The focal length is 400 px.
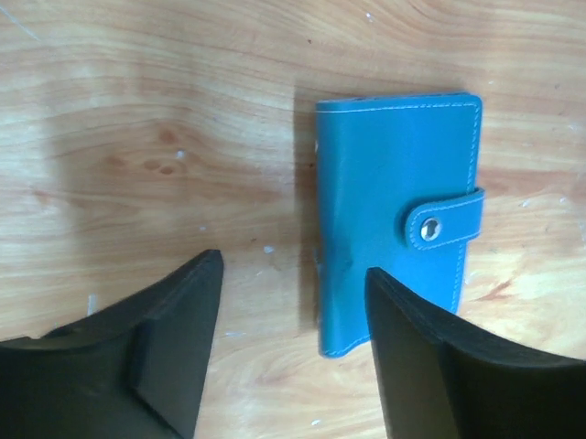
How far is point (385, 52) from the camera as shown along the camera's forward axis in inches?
6.08

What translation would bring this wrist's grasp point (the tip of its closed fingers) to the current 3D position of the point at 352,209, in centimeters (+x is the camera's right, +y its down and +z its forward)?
(2.5, -2.4, 0.2)

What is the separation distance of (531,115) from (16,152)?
0.22 meters

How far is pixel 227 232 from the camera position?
0.15 m

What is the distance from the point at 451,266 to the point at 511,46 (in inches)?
4.03

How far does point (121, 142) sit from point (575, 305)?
0.29m

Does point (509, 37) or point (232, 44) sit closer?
point (232, 44)

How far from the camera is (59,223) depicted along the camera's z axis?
0.13m

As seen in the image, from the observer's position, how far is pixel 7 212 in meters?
0.12

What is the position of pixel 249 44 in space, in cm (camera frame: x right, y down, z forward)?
(-1.5, -6.0, 13.5)

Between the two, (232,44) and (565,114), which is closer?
(232,44)

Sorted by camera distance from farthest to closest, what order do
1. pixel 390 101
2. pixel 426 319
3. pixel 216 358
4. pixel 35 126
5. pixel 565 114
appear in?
pixel 565 114, pixel 216 358, pixel 390 101, pixel 35 126, pixel 426 319

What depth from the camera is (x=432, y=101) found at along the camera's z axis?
152 millimetres

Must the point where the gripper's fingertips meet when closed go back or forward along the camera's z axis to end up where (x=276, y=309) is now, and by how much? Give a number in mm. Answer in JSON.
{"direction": "forward", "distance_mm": 22}

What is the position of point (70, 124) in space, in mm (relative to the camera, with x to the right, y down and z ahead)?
(-69, -29, 122)

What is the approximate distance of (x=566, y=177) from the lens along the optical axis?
0.712 feet

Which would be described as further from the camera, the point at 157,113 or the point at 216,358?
the point at 216,358

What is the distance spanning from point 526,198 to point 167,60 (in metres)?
0.19

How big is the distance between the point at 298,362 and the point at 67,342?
13.0 centimetres

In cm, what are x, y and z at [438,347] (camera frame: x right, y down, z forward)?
(2.9, 2.5, 7.8)

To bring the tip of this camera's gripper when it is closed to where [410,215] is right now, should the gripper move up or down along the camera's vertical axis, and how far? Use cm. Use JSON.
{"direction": "up", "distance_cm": 2.2}

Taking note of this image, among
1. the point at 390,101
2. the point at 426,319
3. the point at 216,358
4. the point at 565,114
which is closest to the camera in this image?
the point at 426,319

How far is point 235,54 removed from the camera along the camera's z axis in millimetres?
134

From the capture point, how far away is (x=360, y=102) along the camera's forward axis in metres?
0.14

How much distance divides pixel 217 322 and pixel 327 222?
6.1cm

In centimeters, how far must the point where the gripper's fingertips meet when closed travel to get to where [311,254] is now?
2.3

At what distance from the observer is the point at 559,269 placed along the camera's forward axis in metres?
0.24
